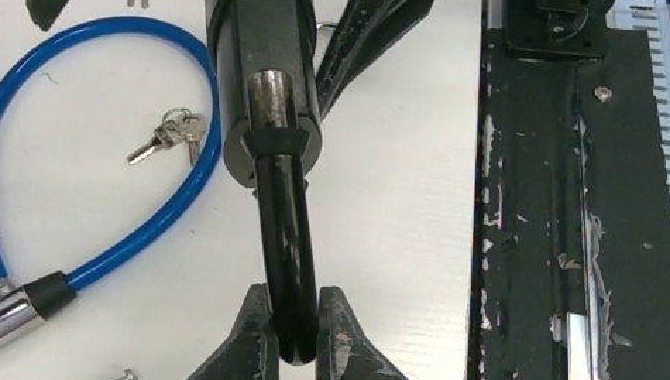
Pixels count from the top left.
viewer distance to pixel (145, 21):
45.3 cm
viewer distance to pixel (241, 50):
13.6 cm
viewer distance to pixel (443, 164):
40.1 cm
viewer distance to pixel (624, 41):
44.3 cm
